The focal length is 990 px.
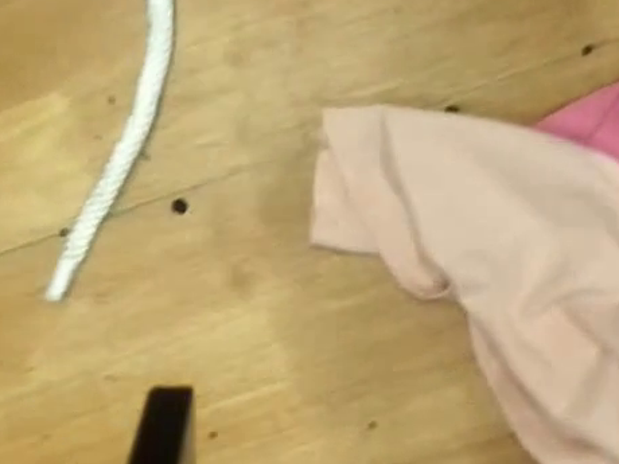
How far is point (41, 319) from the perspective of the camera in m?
0.572

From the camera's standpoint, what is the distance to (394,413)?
562mm

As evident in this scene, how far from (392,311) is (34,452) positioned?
0.753 feet

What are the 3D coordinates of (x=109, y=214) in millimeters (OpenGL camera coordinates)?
(-115, 10, -564)

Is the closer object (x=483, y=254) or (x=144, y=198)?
(x=483, y=254)

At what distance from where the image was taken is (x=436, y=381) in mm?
559

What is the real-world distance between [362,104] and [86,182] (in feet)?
0.534

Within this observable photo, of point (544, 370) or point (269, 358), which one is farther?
point (269, 358)

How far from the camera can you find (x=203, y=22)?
1.808ft

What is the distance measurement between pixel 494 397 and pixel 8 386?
0.931 ft

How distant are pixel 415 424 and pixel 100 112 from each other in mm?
252

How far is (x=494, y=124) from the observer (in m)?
0.519

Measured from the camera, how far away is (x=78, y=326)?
57.1cm

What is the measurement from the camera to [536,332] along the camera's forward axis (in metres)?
0.533

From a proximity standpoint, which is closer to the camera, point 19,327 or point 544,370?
point 544,370

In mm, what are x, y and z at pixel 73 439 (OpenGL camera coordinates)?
(-141, -124, -577)

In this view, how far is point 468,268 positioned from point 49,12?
0.895ft

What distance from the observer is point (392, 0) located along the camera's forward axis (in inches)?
21.39

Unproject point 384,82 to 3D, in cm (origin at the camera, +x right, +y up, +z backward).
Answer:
(4.0, 8.1, -54.7)

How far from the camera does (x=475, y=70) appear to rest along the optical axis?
1.782 ft

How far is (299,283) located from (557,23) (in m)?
0.198
